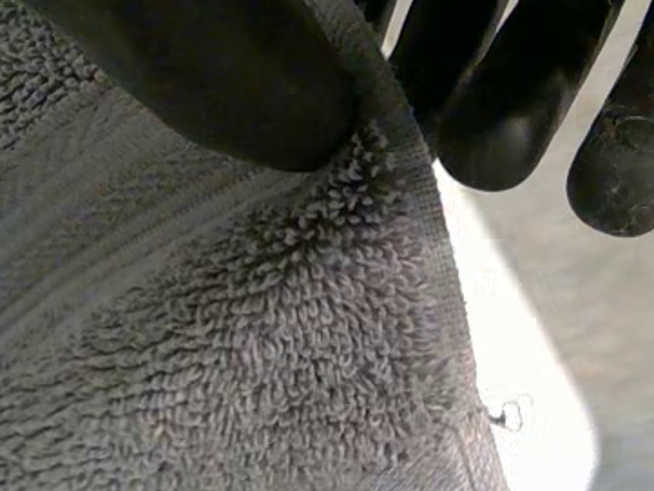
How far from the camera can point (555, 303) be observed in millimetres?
755

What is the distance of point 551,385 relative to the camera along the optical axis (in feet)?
2.405

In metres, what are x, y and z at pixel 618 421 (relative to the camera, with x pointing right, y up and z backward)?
(0.318, -0.192, -0.754)

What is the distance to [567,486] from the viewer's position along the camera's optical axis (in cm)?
67.3

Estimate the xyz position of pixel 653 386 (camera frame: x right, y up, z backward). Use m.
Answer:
(0.343, -0.149, -0.723)

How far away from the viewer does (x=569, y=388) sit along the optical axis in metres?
0.763

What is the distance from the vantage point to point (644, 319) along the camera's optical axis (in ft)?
2.328

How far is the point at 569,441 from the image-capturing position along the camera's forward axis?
714 mm

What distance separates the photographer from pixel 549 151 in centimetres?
70.9

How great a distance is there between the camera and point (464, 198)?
0.764 metres

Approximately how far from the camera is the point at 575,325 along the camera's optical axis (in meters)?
0.750

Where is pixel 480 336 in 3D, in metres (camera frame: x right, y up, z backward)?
(0.147, -0.087, -0.674)

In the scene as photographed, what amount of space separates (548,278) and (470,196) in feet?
0.399
